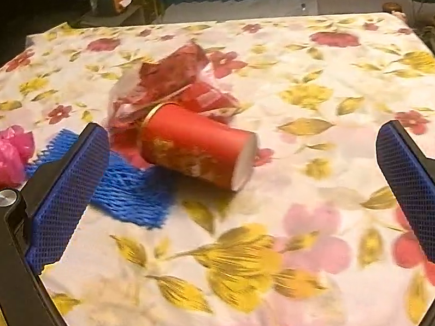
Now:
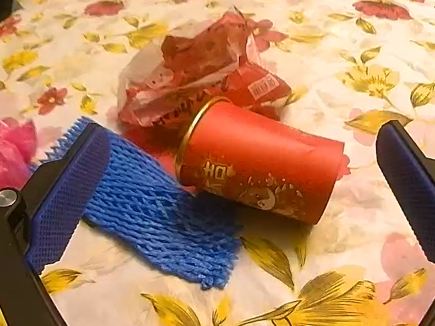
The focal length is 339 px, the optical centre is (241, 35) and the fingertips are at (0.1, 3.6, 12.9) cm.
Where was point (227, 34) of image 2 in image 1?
[183, 61]
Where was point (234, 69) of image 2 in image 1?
[189, 86]
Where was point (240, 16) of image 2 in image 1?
[194, 47]
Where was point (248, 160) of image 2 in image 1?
[181, 139]
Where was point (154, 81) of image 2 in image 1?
[133, 96]
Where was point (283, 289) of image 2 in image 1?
[206, 235]
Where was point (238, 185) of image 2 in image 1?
[176, 155]
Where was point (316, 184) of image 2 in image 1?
[227, 156]
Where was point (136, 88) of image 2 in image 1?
[121, 102]
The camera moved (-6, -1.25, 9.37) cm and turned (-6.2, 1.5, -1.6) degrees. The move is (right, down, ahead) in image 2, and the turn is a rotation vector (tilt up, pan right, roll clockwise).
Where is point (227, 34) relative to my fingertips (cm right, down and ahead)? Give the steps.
Match in image 1: (183, 61)
Lens distortion: small
Without the rotation = (183, 61) rotated by (6.2, -1.5, 1.6) degrees = (174, 23)
Parallax in x = 174 - 227 = -53 px
Pixels from centre = 174 - 241 = -67 px
Depth = (focal length * move right - pixels from centre * move ahead) / parallax = (339 * (-6) - (-67) * 9.37) / (-53) = (-2034 - (-627.79)) / (-53) = -1406.21 / (-53) = 26.5 cm
Right of the camera = (x - centre x) * depth / focal length = (227 - 241) * 26.5 / 339 = -1.1 cm
Down from the camera = (y - centre y) * depth / focal length = (34 - 35) * 26.5 / 339 = -0.1 cm
From the fingertips = (right, down, depth) - fingertips = (-1.1, -0.1, 26.5) - (0.1, 3.6, 12.9) = (-1.2, -3.7, 13.6) cm
Is that point where the fingertips would close? no
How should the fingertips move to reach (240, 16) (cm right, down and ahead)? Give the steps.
Match in image 1: (194, 47)
Lens distortion: small
Without the rotation = (194, 47) rotated by (6.2, -1.5, 1.6) degrees = (185, 9)
Parallax in x = 185 - 240 = -55 px
Pixels from centre = 185 - 241 = -56 px
Depth = (focal length * move right - pixels from centre * move ahead) / parallax = (339 * (-6) - (-56) * 9.37) / (-55) = (-2034 - (-524.72)) / (-55) = -1509.28 / (-55) = 27.4 cm
Right of the camera = (x - centre x) * depth / focal length = (240 - 241) * 27.4 / 339 = -0.1 cm
Down from the camera = (y - centre y) * depth / focal length = (16 - 35) * 27.4 / 339 = -1.5 cm
From the fingertips = (right, down, depth) - fingertips = (-0.1, -1.5, 27.4) - (0.1, 3.6, 12.9) = (-0.2, -5.1, 14.5) cm
Is that point where the fingertips would close? no
